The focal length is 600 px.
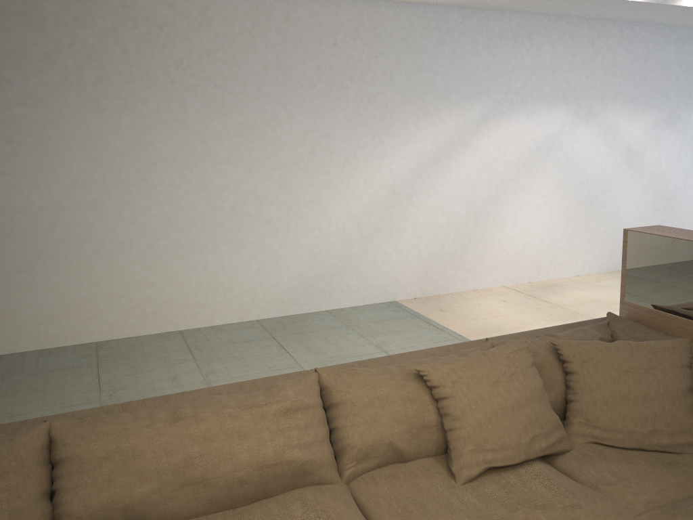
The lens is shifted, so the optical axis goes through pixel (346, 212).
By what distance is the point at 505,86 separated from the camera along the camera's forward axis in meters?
5.40

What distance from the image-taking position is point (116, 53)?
4.08 m

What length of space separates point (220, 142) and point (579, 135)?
3489 millimetres

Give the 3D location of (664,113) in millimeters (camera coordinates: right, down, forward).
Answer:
(3312, -1036, 6236)

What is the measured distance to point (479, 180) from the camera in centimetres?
540

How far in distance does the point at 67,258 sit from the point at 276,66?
2.03 meters

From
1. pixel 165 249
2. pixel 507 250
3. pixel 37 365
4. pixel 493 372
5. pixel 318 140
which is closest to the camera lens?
pixel 493 372

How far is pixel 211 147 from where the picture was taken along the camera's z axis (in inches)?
174

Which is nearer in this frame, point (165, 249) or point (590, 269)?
point (165, 249)

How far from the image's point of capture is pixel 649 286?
2557mm

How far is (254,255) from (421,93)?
1944 mm

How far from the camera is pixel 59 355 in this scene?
13.1 ft

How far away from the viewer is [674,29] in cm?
616

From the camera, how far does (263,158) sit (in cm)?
458

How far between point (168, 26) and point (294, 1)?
97 centimetres

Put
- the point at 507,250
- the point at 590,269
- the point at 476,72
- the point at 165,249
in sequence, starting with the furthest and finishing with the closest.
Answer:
the point at 590,269 → the point at 507,250 → the point at 476,72 → the point at 165,249

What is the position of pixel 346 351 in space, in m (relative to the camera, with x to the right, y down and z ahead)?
(0.00, 0.92, 4.00)

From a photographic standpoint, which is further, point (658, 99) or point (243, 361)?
point (658, 99)

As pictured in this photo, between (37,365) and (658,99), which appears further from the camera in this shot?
(658,99)

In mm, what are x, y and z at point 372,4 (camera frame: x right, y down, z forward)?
(209, -1670, 4795)

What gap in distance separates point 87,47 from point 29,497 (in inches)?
127

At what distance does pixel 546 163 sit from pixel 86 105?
158 inches

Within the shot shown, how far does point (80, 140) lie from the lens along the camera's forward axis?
4060 millimetres
